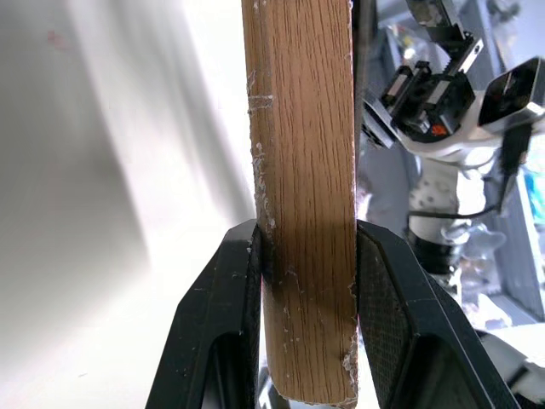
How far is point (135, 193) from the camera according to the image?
0.582ft

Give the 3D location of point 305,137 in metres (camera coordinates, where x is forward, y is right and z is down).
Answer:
(0.081, 0.008, -0.016)

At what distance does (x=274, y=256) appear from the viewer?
0.086m

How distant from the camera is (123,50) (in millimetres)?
190

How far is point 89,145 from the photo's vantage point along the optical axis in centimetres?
15.2

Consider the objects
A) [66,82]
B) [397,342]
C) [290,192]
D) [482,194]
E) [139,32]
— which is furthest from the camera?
[482,194]

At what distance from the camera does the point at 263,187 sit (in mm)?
85

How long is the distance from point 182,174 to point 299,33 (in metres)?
0.174

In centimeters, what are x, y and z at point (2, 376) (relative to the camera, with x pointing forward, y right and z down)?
(10.4, -8.4, 5.3)

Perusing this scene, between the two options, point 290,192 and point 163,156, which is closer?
point 290,192

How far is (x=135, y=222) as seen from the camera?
174mm

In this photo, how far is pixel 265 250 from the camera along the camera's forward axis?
0.289 ft

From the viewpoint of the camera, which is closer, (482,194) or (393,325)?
(393,325)

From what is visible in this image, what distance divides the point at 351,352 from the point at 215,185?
0.216m

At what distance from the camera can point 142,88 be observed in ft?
0.668

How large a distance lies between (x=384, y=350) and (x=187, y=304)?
1.59 inches

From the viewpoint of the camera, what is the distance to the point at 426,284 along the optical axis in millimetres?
65

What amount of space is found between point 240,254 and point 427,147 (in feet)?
0.684

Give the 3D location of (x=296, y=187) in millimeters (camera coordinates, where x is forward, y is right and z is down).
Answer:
(82, 6, -5)

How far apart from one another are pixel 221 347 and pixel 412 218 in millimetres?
328

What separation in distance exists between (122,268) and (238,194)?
0.593 feet

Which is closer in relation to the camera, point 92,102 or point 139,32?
point 92,102

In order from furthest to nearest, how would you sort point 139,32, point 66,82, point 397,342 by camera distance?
1. point 139,32
2. point 66,82
3. point 397,342
